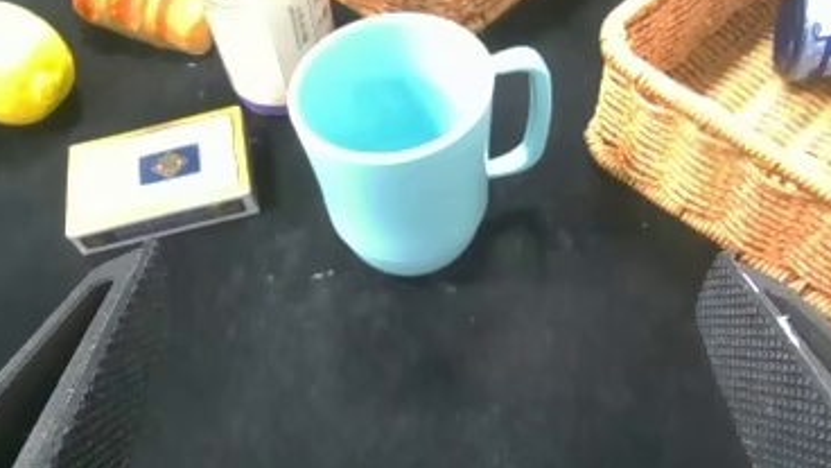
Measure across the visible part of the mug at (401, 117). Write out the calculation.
Actual span: about 9.4 cm
Edge pixels: (315, 48), (489, 188)
Span in pixels = sqrt((489 - 315)^2 + (188 - 48)^2) = 223 px
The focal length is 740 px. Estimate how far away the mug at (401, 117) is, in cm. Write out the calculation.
Depth = focal length * actual span / span in pixels = 740 * 9.4 / 223 = 31.2 cm
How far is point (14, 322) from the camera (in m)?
0.370
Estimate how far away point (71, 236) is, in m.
0.373
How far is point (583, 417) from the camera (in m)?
0.309
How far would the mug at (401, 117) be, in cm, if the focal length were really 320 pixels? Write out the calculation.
Depth = focal length * actual span / span in pixels = 320 * 9.4 / 223 = 13.5 cm
